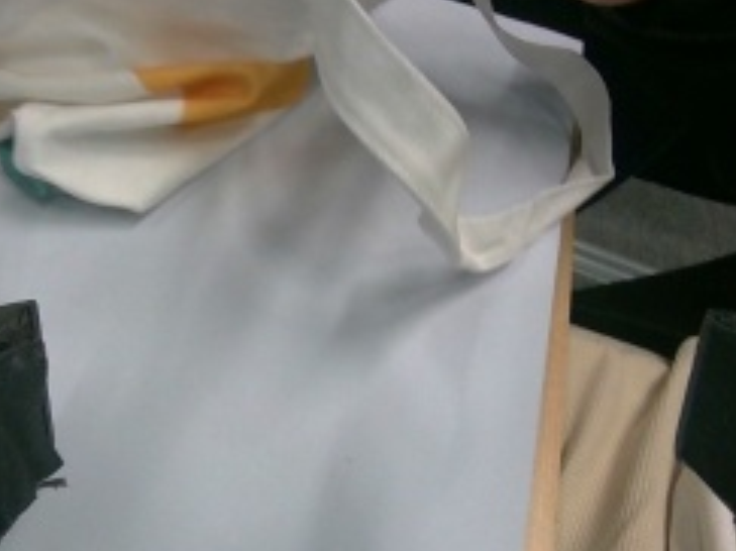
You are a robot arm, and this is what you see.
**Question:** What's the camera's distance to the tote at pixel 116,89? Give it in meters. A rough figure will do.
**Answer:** I'd say 0.24 m.

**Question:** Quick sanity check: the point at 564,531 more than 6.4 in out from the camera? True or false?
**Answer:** True

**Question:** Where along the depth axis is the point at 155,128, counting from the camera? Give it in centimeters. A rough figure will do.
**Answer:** I'd estimate 26 cm.

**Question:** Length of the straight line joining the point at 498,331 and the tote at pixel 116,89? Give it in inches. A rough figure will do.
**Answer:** Estimated: 7 in.

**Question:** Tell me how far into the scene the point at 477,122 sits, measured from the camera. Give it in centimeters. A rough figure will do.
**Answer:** Maybe 37 cm.

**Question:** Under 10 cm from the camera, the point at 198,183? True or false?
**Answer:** False

